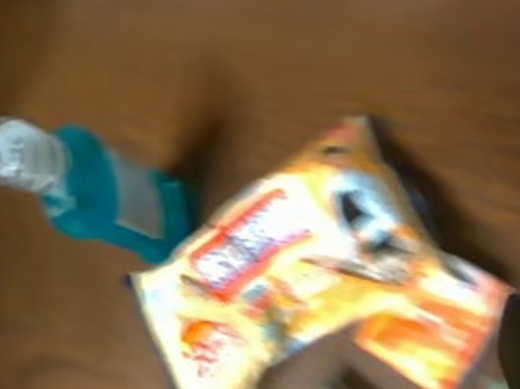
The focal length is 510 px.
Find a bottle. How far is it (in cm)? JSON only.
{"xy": [116, 201], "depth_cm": 32.8}
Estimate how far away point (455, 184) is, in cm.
33.4
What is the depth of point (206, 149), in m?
0.427
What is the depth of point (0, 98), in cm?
56.7
